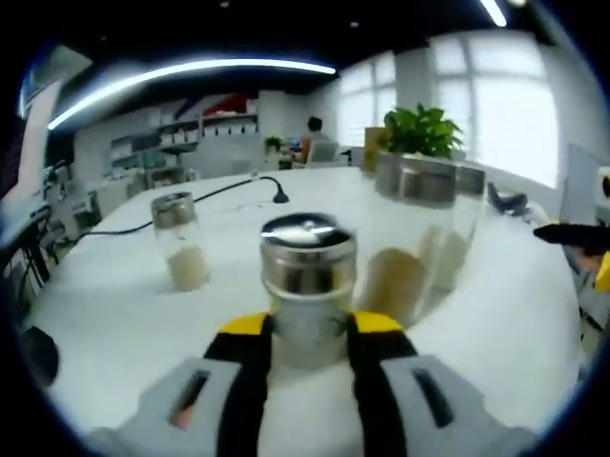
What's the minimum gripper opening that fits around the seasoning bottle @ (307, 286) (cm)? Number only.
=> 3.6
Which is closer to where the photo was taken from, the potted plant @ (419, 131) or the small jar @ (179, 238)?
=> small jar
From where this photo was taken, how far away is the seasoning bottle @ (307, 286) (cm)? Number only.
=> 7.2
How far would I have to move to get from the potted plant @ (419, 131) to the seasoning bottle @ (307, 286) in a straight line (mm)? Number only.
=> 841
